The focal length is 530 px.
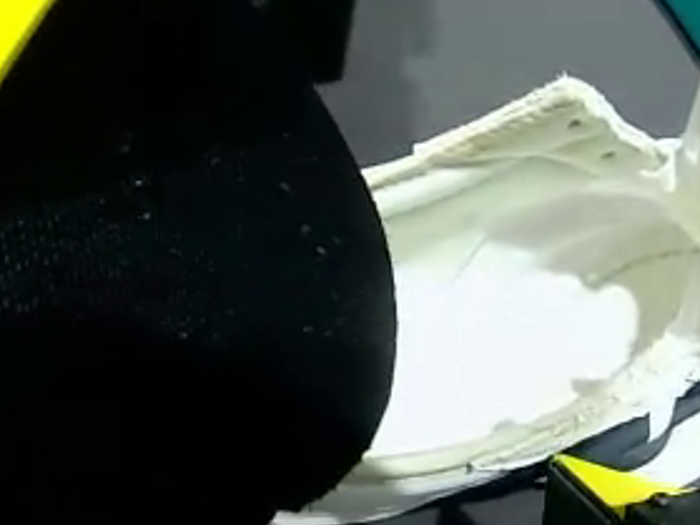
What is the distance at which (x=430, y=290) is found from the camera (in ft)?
0.560

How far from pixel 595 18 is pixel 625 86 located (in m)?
0.072

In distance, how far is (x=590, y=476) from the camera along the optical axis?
93 mm

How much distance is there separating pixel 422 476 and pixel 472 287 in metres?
0.081

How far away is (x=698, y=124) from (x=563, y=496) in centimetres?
9.1

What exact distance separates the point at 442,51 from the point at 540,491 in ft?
0.777

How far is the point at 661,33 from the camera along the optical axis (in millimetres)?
316

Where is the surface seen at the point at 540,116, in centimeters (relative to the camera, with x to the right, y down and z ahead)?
(4.2, -3.2, 10.9)

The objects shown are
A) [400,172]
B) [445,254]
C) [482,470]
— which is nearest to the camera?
[482,470]

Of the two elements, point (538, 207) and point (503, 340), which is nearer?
point (538, 207)

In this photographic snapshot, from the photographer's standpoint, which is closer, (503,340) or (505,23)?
(503,340)

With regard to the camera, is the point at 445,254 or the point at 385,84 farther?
the point at 385,84

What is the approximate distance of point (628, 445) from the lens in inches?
4.81

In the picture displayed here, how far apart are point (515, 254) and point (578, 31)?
23.2 centimetres

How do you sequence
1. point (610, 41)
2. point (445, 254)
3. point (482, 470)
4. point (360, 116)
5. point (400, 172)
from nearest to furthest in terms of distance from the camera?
1. point (482, 470)
2. point (400, 172)
3. point (445, 254)
4. point (360, 116)
5. point (610, 41)

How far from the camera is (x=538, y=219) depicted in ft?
0.490

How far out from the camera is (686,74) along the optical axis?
0.970 feet

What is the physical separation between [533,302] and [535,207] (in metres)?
0.042

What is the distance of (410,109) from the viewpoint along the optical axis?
0.266 m

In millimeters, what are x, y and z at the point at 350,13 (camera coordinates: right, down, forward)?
(0, -155, 306)

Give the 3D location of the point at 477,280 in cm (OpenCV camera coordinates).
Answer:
(4.1, 0.6, 16.9)

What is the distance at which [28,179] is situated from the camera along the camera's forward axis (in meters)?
0.040

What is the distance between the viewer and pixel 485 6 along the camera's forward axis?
315 mm
